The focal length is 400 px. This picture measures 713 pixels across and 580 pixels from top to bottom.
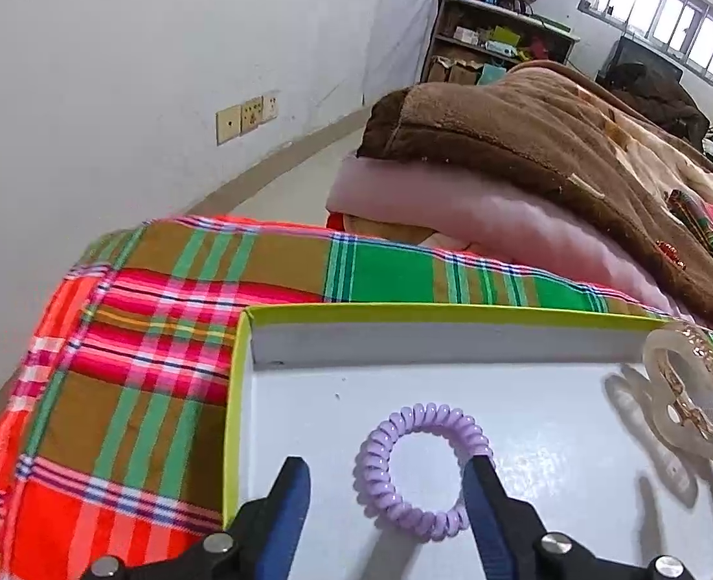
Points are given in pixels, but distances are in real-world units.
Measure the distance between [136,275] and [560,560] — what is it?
216 millimetres

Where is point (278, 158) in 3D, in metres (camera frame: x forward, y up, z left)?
(1.201, 0.422, 0.248)

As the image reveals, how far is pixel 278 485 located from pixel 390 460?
5.9 centimetres

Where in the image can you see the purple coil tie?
(423, 475)

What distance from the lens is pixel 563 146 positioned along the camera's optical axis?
1.239ft

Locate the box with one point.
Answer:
[248,436]

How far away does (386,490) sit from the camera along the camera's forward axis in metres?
0.13

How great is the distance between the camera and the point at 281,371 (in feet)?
0.54

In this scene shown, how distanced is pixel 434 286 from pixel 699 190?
961 millimetres

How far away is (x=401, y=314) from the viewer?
6.32 inches

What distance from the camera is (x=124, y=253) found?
0.20 meters

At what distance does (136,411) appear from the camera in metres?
0.14

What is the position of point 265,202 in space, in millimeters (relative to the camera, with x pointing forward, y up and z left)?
(1148, 265, 270)

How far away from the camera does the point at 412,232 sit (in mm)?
385

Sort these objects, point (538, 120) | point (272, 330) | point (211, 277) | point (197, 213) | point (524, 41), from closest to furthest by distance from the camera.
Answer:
point (272, 330) → point (211, 277) → point (538, 120) → point (197, 213) → point (524, 41)

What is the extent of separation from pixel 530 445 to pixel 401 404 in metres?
0.06

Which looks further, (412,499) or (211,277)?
(211,277)

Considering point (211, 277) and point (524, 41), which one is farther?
point (524, 41)

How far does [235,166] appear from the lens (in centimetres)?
104.9
